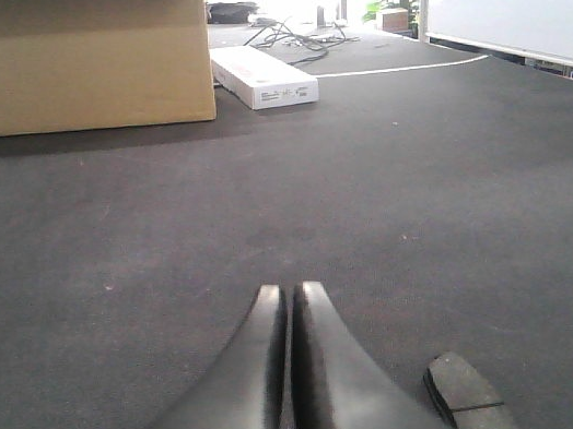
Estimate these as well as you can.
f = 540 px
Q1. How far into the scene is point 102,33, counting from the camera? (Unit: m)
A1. 0.885 m

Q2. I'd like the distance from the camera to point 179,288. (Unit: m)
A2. 0.470 m

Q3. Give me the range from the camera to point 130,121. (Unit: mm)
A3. 961 mm

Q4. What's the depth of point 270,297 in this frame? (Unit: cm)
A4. 12.0 cm

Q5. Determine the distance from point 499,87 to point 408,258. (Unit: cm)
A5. 76.3 cm

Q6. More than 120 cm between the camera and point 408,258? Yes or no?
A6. no

